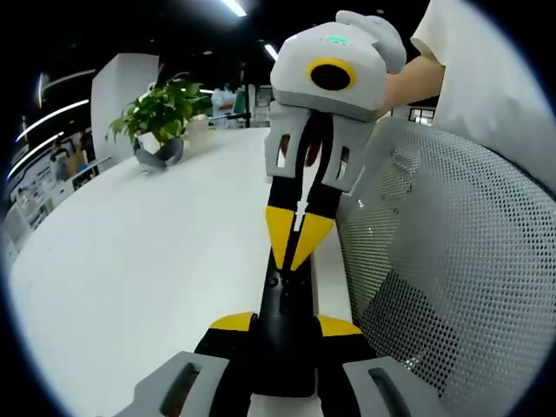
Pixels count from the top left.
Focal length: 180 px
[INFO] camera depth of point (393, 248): 17.6 centimeters
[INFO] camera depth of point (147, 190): 31.9 centimeters
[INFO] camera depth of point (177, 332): 10.4 centimeters
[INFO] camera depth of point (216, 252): 18.1 centimeters
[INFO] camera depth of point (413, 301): 13.5 centimeters
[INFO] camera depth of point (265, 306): 10.8 centimeters
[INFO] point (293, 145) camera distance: 12.3 centimeters
